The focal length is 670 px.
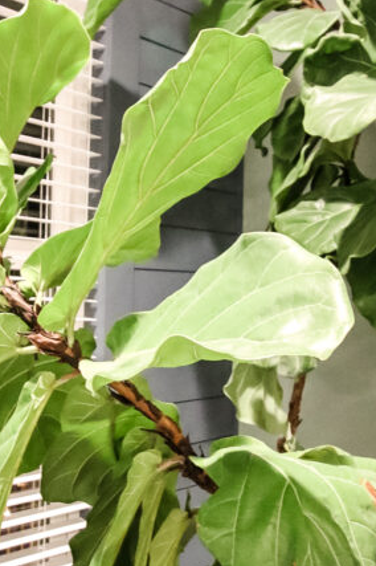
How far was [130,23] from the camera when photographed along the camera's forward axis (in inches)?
60.7

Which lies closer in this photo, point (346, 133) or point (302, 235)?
point (346, 133)

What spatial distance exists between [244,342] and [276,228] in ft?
1.86

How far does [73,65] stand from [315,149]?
0.50 meters

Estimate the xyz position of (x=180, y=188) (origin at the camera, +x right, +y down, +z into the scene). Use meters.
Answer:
(-0.01, -0.10, 0.68)

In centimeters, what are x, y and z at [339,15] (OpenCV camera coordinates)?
(24, -43, 108)

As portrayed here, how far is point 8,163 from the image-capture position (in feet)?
2.08

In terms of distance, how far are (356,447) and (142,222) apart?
1.03 meters

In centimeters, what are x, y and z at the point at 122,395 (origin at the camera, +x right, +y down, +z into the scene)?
(-8, 14, 80)

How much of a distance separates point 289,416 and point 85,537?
1.37 feet

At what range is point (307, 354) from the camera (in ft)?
1.52

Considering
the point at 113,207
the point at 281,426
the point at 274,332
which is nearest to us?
the point at 274,332

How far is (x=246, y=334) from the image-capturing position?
0.53 m

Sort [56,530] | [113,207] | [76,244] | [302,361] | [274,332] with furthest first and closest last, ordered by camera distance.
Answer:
[56,530], [302,361], [76,244], [113,207], [274,332]

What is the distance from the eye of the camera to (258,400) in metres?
1.12

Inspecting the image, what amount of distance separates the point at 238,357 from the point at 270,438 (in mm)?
1314

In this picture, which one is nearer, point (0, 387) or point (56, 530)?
point (0, 387)

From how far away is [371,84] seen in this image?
0.92 m

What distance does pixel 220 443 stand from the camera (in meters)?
0.67

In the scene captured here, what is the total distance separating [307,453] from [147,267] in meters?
0.83

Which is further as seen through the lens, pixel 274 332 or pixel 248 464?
pixel 248 464

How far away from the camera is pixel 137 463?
79 cm

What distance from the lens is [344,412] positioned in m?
1.54
